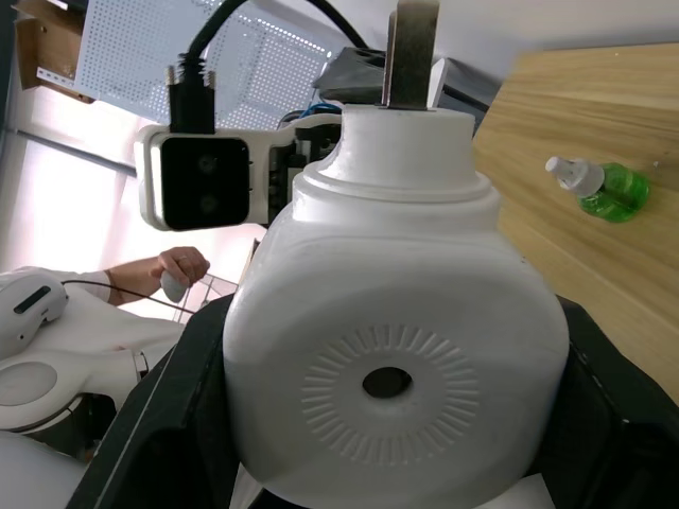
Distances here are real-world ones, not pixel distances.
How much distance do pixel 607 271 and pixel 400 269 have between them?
0.35m

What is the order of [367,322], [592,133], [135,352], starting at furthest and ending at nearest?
[592,133], [135,352], [367,322]

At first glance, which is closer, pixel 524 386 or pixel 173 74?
pixel 524 386

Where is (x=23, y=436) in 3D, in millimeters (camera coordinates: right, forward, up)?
(-189, 251, -112)

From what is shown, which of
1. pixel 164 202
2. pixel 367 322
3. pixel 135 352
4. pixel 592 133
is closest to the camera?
pixel 367 322

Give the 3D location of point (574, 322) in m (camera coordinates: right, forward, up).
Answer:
(0.044, 0.076, -0.013)

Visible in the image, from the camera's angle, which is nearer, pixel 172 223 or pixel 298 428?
pixel 298 428

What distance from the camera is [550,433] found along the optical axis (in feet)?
0.24

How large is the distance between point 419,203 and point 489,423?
0.129 ft

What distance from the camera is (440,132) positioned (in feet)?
0.21

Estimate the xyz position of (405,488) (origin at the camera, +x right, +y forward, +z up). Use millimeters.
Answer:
(13, 75, -43)

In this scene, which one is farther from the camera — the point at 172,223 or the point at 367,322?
the point at 172,223

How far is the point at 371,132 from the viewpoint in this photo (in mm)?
65

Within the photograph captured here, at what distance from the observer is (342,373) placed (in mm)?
67

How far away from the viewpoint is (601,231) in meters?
0.36

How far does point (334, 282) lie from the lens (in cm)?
6.1

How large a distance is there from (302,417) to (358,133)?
0.157 ft

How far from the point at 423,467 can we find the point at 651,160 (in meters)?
0.38

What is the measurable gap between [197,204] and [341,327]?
0.455ft

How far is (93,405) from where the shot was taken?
0.940 ft

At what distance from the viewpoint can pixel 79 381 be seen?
0.922 feet

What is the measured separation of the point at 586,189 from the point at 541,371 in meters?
0.32

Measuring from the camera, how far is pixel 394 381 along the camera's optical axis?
0.07 meters
